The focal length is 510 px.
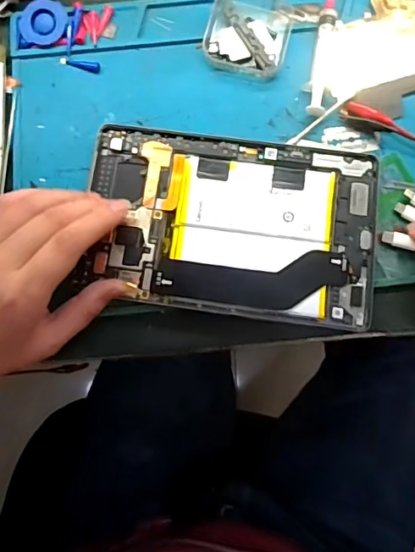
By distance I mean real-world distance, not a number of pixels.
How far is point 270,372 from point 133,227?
0.808 m

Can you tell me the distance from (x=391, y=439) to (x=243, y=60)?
1.491 feet

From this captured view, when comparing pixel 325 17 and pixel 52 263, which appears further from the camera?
pixel 325 17

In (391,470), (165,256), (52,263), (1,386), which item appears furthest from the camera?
(1,386)

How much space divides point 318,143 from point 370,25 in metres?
0.108

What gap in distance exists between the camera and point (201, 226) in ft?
1.186

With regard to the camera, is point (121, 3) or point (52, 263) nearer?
point (52, 263)

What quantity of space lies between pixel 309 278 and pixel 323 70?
161 mm

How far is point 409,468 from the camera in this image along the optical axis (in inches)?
23.58

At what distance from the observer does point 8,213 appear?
31.4 cm

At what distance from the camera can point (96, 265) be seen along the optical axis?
359 millimetres

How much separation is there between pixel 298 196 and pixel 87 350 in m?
0.186

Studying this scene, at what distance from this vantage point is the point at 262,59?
15.01 inches

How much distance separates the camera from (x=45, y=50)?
1.268 feet

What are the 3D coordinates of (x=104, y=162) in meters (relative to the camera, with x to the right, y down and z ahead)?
(-0.077, -0.084, 0.373)

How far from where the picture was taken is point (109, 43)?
1.283ft

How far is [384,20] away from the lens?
1.273 ft

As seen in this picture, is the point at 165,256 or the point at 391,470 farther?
the point at 391,470

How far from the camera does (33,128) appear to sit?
38.1cm

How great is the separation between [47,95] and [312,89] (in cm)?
20.4

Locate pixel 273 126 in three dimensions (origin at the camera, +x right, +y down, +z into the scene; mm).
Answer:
(51, -115, 382)

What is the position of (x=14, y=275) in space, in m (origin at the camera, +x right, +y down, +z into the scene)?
(-0.112, -0.001, 0.296)

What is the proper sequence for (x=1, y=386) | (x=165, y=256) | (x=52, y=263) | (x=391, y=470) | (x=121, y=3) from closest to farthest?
(x=52, y=263), (x=165, y=256), (x=121, y=3), (x=391, y=470), (x=1, y=386)
